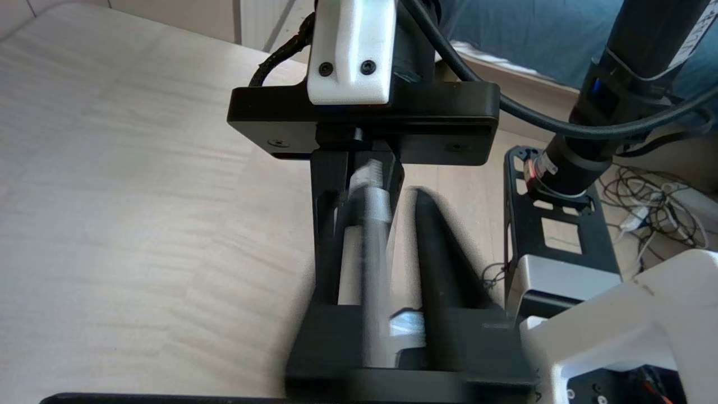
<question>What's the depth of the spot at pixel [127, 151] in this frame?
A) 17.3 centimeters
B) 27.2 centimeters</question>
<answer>B) 27.2 centimeters</answer>
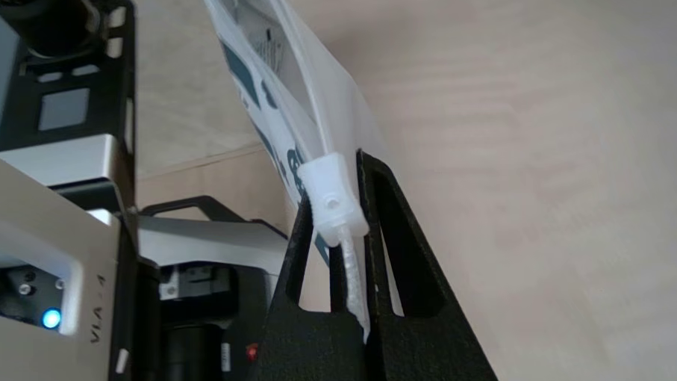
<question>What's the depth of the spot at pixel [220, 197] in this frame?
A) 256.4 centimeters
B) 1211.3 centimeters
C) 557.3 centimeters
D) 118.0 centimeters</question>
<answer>D) 118.0 centimeters</answer>
